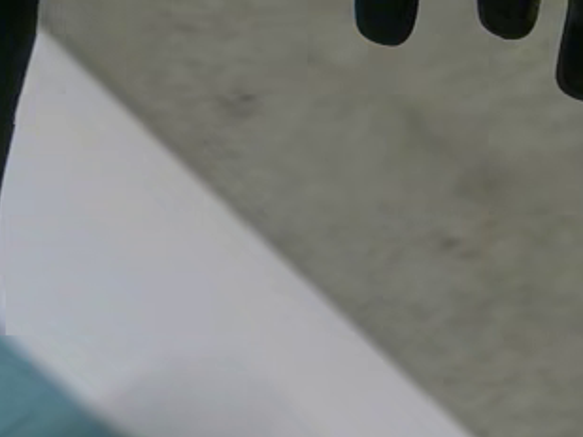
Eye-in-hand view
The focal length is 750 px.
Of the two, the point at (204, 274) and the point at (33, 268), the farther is the point at (204, 274).
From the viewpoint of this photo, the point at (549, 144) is 556 millimetres away.
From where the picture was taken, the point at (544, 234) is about 567 millimetres away.
